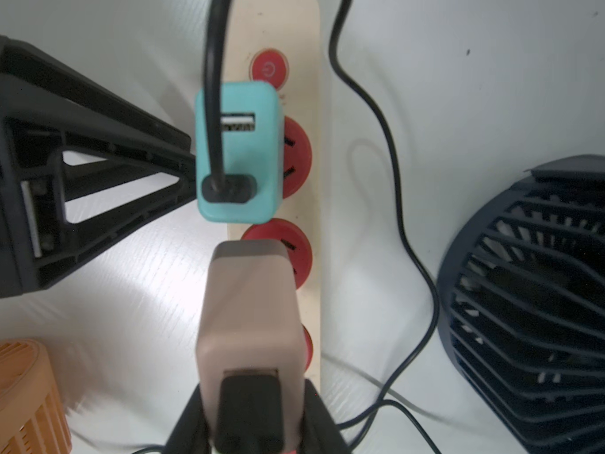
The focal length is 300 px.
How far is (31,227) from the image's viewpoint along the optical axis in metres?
0.079

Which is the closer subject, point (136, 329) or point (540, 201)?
point (540, 201)

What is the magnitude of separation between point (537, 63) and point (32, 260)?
0.771 feet

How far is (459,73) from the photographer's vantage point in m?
0.169

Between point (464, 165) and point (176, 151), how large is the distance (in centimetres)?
14.8

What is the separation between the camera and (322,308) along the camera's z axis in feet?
0.601

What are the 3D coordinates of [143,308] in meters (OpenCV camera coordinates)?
(-0.103, 0.049, 0.177)

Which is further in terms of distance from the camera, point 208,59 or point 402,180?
point 402,180

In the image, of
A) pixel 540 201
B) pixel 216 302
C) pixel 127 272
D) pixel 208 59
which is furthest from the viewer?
pixel 127 272

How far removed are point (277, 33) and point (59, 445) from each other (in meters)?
0.236

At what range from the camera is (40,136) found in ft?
0.257

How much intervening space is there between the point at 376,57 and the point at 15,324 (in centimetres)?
27.5

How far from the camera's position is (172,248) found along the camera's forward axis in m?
0.173

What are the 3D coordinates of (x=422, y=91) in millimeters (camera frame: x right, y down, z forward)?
(60, -66, 169)

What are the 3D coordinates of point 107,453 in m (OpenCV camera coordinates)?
(-0.139, 0.152, 0.191)

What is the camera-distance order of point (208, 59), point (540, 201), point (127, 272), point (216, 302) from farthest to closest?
point (127, 272) → point (540, 201) → point (216, 302) → point (208, 59)

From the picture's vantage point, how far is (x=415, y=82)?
0.551 feet

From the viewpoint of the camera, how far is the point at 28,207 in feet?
0.253

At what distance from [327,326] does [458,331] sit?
66mm

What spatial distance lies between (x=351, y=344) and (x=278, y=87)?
141 mm

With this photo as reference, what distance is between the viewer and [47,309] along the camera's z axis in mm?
173

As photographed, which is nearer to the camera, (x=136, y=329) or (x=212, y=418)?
(x=212, y=418)

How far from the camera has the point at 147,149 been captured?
10.2cm
